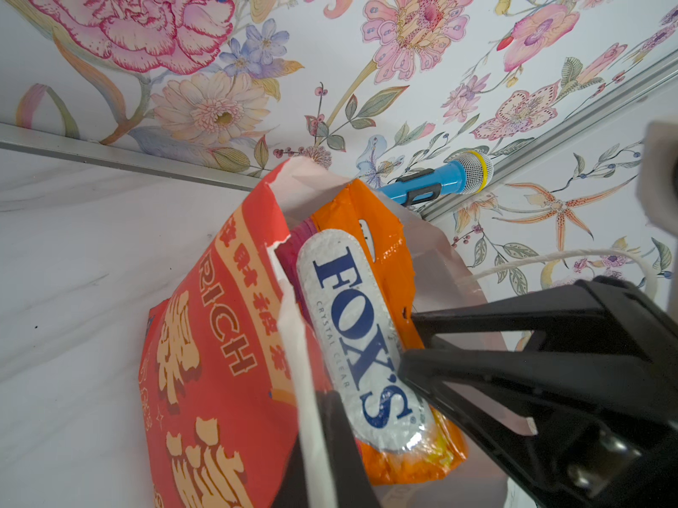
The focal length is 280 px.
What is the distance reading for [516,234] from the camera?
0.727 m

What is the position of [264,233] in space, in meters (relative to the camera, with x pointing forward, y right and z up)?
(0.115, -0.031, 0.008)

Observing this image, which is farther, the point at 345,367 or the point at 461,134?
the point at 461,134

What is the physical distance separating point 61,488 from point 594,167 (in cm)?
91.9

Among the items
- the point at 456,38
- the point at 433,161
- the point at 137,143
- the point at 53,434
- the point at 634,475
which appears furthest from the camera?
the point at 433,161

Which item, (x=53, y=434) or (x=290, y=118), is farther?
(x=290, y=118)

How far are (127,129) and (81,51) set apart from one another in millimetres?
90

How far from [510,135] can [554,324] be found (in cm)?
63.5

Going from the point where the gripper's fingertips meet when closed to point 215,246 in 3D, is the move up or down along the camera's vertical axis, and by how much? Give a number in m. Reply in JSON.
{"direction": "up", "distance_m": 0.052}

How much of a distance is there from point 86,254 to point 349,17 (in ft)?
1.202

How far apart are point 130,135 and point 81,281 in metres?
0.186

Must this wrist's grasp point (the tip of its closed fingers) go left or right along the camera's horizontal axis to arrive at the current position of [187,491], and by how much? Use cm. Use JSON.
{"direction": "left", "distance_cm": 8.2}

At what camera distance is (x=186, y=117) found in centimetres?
35.3

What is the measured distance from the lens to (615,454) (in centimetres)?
10.2

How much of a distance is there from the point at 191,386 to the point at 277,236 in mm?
106

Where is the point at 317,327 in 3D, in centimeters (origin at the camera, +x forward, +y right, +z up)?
(13.5, -1.1, -3.2)

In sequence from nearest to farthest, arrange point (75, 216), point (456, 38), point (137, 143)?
point (75, 216)
point (137, 143)
point (456, 38)

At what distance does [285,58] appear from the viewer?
1.097 feet

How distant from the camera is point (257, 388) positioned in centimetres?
11.8

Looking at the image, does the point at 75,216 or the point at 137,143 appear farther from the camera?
the point at 137,143

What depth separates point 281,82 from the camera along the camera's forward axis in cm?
36.1

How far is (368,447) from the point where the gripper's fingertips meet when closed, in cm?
4.6

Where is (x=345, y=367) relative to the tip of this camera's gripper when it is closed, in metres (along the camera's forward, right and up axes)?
(0.036, 0.008, 0.001)

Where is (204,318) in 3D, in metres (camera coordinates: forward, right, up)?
(0.146, -0.070, -0.031)

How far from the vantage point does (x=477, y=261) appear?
0.791 m

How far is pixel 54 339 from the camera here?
0.234 m

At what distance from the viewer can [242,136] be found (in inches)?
16.12
